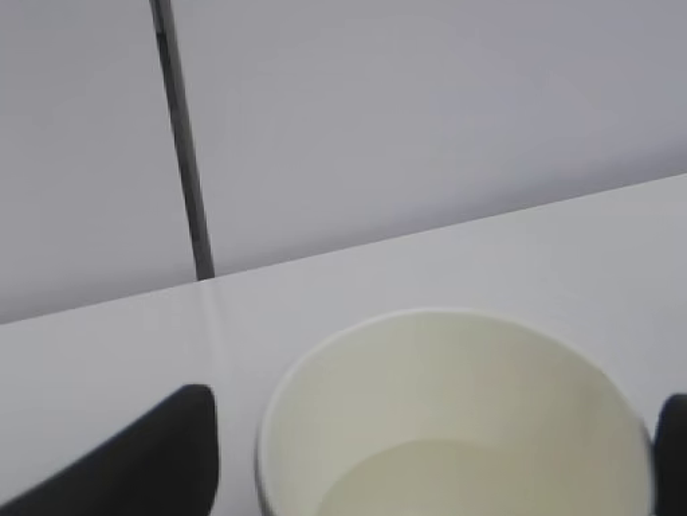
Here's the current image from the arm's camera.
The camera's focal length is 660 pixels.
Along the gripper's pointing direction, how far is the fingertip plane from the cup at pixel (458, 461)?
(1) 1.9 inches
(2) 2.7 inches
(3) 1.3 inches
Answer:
1
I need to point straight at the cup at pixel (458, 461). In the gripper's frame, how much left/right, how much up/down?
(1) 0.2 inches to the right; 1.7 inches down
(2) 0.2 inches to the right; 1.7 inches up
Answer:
1
